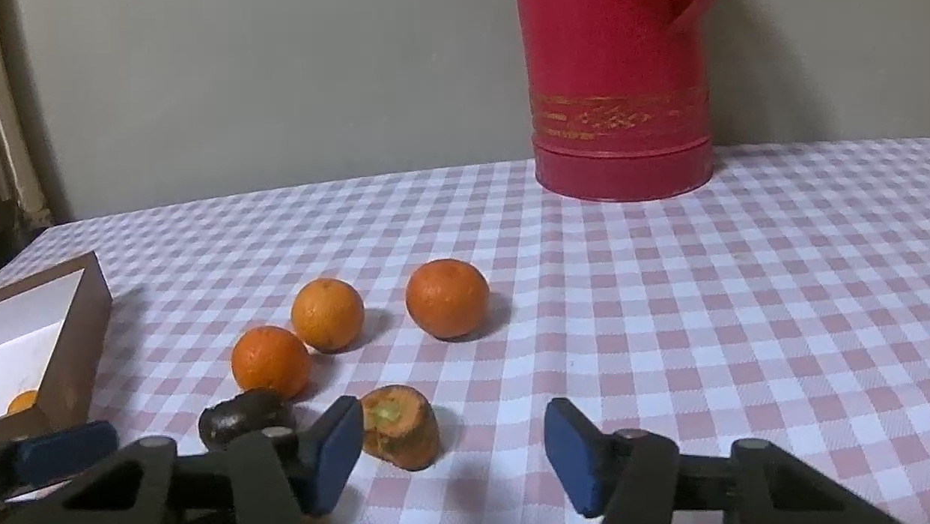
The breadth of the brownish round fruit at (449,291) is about 4 cm.
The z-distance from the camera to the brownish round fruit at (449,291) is 27 cm.
